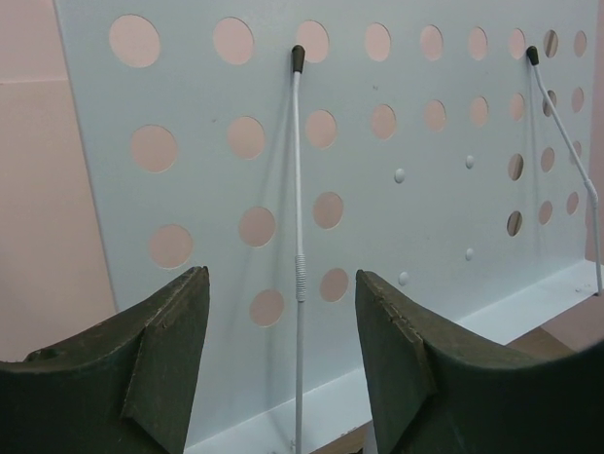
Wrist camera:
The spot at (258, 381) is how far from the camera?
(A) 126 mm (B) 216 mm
B
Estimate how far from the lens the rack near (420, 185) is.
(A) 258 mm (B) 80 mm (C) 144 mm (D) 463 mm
A
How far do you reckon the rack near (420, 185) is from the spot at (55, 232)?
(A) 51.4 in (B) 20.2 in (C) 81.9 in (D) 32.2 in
B
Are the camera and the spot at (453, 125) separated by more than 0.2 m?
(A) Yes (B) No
A
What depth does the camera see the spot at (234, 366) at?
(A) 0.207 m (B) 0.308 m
A
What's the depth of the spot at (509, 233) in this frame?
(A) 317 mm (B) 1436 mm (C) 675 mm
A
